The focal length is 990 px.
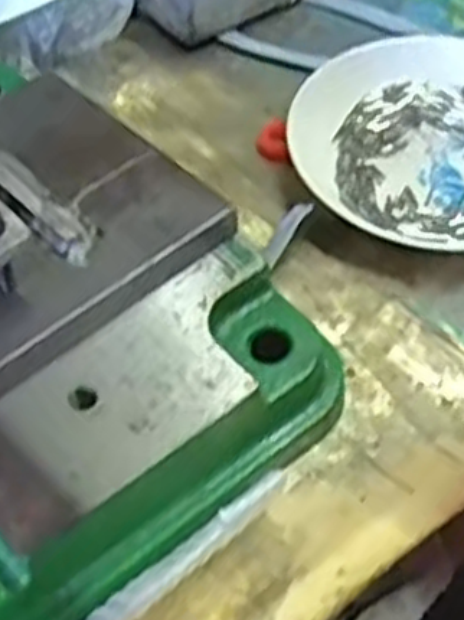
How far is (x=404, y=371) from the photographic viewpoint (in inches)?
13.23

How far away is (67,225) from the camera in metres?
0.310

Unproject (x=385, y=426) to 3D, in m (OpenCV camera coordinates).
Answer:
(0.051, 0.038, 0.321)

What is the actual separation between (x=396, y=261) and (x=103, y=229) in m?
0.112

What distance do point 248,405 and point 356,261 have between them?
9.5cm

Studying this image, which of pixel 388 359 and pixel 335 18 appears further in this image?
pixel 335 18

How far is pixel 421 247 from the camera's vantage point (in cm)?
35.8

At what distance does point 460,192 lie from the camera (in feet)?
1.253

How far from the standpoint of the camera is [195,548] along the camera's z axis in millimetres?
271

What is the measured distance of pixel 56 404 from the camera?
283 mm

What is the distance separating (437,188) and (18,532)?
212 mm

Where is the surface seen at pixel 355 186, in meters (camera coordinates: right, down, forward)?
(0.048, -0.048, 0.387)

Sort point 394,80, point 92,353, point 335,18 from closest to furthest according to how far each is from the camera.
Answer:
point 92,353
point 394,80
point 335,18

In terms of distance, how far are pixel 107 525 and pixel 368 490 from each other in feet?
0.278

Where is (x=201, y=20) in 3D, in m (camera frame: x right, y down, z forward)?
(-0.013, -0.123, 0.430)

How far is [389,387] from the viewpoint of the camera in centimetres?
33.2

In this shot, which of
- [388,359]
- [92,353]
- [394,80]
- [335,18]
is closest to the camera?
[92,353]

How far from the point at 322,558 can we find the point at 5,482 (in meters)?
0.094

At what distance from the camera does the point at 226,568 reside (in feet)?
0.961

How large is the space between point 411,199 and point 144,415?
15.5 centimetres

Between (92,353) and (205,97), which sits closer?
(92,353)

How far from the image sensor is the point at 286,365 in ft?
1.013

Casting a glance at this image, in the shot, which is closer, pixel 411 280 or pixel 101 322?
pixel 101 322
